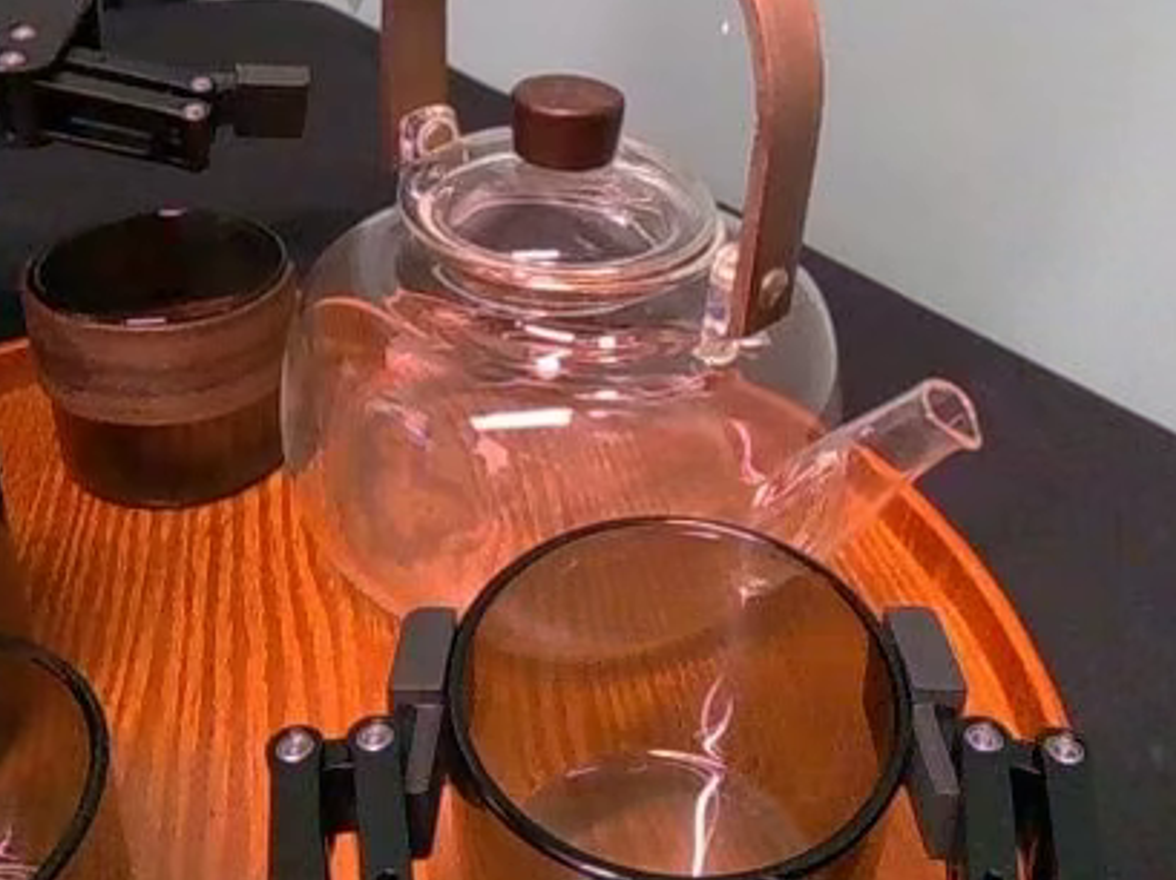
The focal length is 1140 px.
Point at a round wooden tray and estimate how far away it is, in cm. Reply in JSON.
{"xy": [205, 619], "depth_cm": 27.8}
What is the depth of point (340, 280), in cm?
28.6
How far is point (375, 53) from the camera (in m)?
0.72
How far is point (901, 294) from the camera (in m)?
0.47
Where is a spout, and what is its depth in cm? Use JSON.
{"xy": [832, 490], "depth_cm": 24.8}
